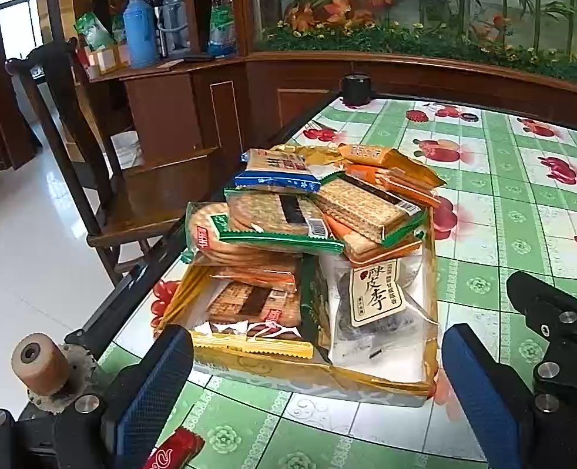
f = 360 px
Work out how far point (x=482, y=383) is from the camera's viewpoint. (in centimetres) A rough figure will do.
8 centimetres
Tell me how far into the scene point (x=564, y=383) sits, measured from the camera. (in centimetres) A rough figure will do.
7 centimetres
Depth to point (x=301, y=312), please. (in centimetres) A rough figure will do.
22 centimetres
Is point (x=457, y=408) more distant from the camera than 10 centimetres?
Yes
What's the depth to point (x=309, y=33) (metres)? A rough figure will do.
1.30 metres
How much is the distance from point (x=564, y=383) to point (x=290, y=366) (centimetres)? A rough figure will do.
16 centimetres
